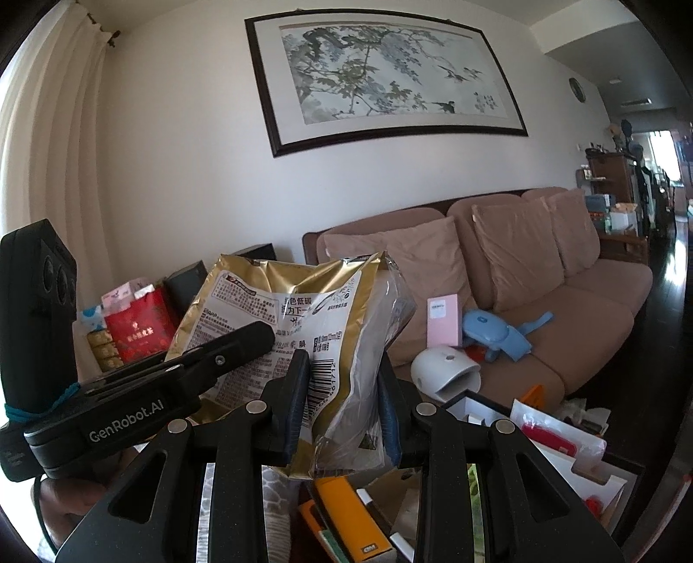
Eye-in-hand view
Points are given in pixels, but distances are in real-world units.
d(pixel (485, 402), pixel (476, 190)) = 1305 mm
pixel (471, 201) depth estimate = 1098 mm
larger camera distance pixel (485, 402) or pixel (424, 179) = pixel (424, 179)
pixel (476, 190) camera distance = 1278 mm
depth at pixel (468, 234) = 1054 mm
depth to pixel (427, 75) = 1102 mm
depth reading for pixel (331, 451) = 89 mm
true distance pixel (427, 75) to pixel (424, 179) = 690 mm
